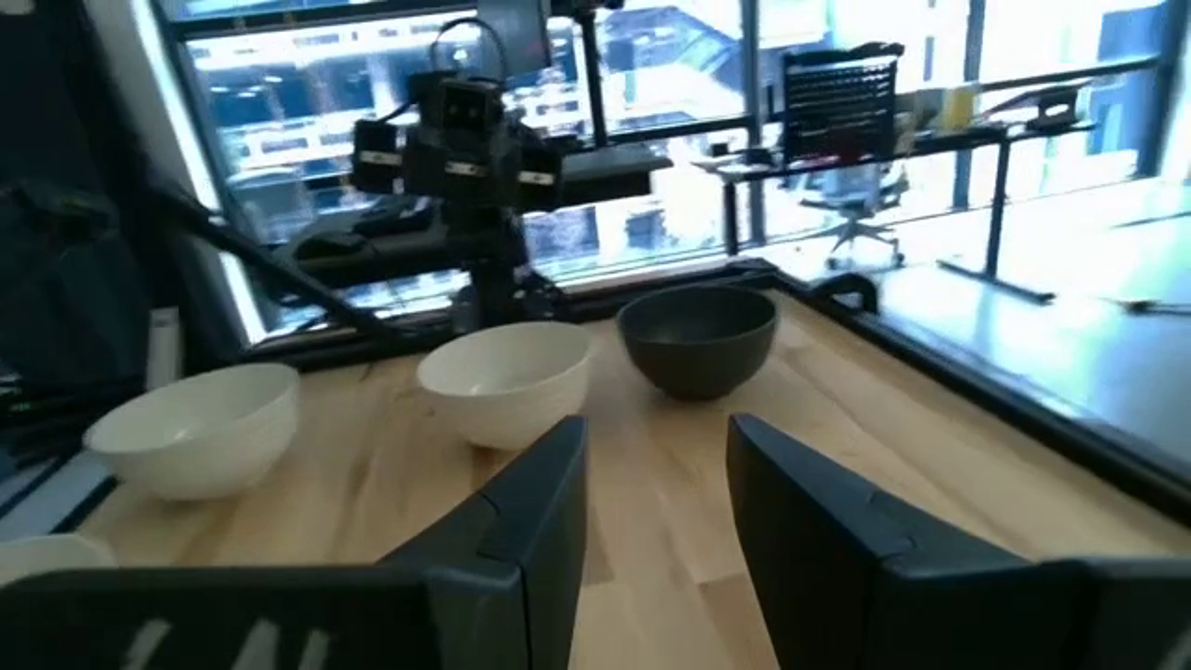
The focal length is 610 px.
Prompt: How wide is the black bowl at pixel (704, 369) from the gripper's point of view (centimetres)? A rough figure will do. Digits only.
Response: 12

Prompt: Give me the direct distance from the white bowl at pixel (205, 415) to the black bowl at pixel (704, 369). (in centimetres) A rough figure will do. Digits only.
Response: 46

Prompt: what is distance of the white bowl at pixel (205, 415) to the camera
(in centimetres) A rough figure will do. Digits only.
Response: 55

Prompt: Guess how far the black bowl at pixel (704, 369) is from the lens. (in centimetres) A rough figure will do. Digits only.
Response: 51

